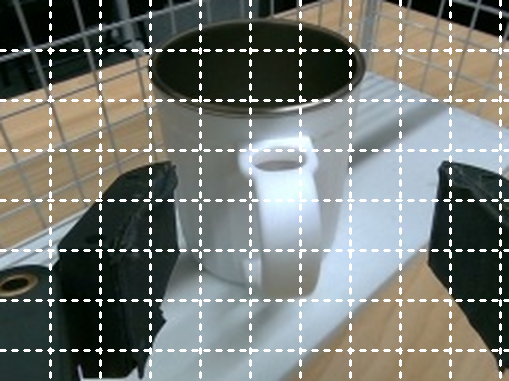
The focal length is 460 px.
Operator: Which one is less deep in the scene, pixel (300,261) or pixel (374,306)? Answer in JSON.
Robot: {"estimate": "pixel (300,261)"}
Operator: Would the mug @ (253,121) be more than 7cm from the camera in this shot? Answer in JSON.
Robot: {"estimate": true}
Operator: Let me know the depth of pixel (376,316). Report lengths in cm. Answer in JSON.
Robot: {"estimate_cm": 22.7}
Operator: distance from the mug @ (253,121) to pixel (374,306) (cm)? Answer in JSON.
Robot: {"estimate_cm": 12.8}
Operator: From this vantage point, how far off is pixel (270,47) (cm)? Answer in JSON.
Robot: {"estimate_cm": 22.4}
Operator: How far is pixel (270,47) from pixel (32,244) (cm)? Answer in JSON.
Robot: {"estimate_cm": 16.1}
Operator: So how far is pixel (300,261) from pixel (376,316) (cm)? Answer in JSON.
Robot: {"estimate_cm": 10.2}
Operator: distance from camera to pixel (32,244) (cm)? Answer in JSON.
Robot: {"estimate_cm": 24.8}
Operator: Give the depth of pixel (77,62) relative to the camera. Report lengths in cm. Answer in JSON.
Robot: {"estimate_cm": 183.3}
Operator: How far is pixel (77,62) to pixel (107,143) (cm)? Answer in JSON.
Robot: {"estimate_cm": 166.5}
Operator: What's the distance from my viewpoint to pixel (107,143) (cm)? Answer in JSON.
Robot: {"estimate_cm": 34.2}
